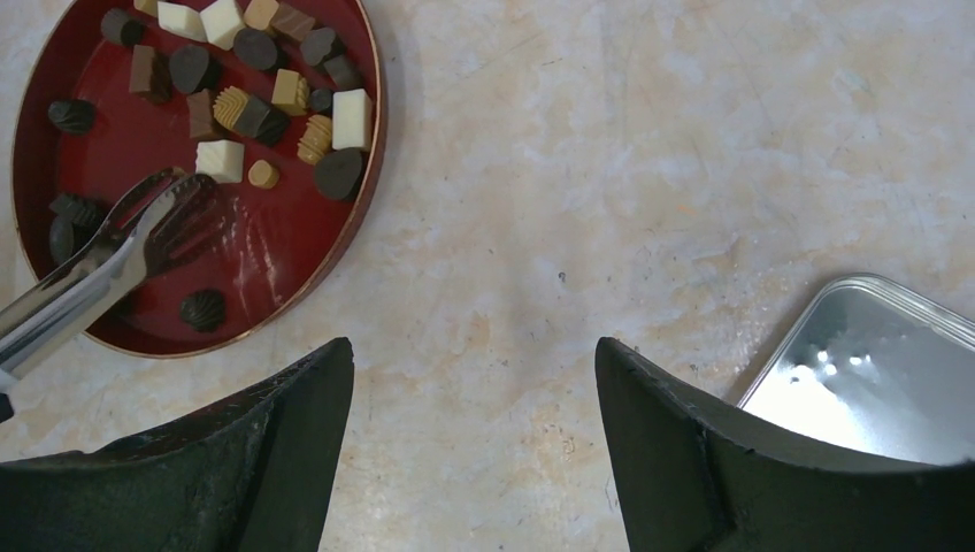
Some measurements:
Q1. Is the width of the chocolate at column 194, row 66 above 1 cm? Yes or no?
A1. Yes.

Q2. Give me the range from the camera to the chocolate at column 194, row 66. Reply in plain English.
A2. About 33.6 cm.

Q3. How far away from the viewer does the silver tin at column 865, row 384 sit? Reply in plain English.
A3. Close to 23.6 cm.

Q4. If you stretched a string from the silver tin at column 865, row 384 straight to the chocolate at column 194, row 66, how long would it be? Reply in plain English.
A4. approx 44.1 cm

